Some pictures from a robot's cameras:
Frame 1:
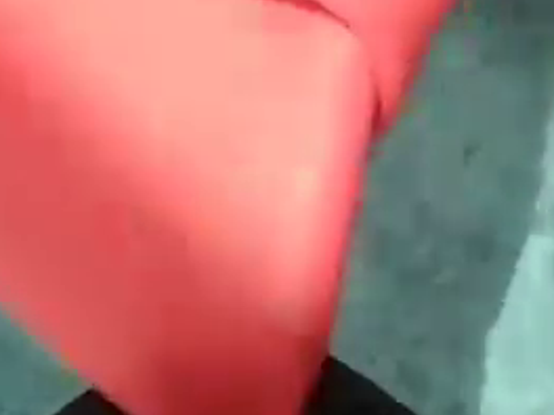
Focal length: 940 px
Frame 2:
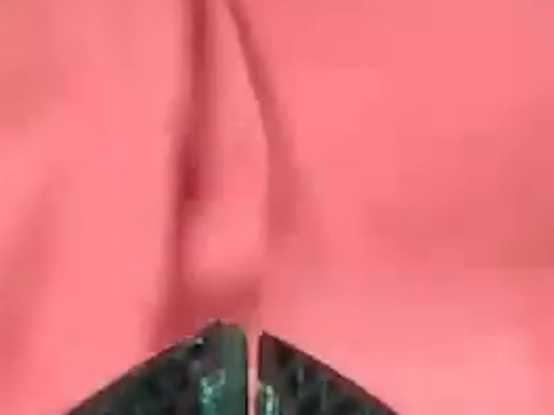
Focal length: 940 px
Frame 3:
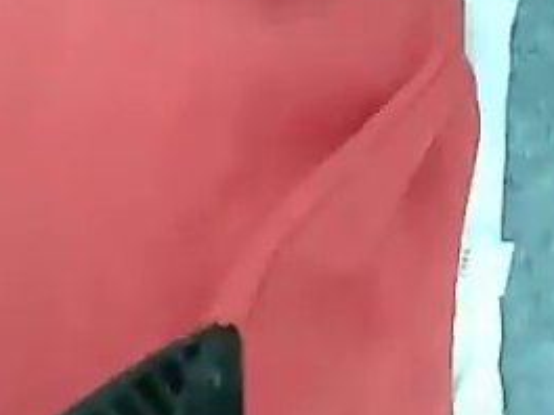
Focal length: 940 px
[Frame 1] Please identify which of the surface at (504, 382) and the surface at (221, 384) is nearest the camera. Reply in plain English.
I'd say the surface at (221, 384).
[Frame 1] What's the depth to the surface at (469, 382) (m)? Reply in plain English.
I'd say 0.234 m.
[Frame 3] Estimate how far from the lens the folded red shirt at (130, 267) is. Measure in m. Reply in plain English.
About 0.210 m from the camera.
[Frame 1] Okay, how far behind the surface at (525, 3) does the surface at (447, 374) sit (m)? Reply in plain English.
Estimated 0.045 m.
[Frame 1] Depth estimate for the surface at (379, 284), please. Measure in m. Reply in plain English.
Estimated at 0.222 m.
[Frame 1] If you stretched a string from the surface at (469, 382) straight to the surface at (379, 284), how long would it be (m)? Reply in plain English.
They're about 0.037 m apart.
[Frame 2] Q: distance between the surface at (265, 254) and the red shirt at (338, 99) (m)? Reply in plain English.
Roughly 0.034 m.
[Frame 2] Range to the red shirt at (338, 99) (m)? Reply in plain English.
The camera is 0.171 m from the red shirt at (338, 99).
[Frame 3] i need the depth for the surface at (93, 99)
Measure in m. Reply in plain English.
Somewhere near 0.208 m.
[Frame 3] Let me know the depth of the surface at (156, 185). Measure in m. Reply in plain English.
It's roughly 0.210 m from the lens.
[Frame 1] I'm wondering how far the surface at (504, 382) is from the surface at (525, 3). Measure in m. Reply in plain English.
0.096 m
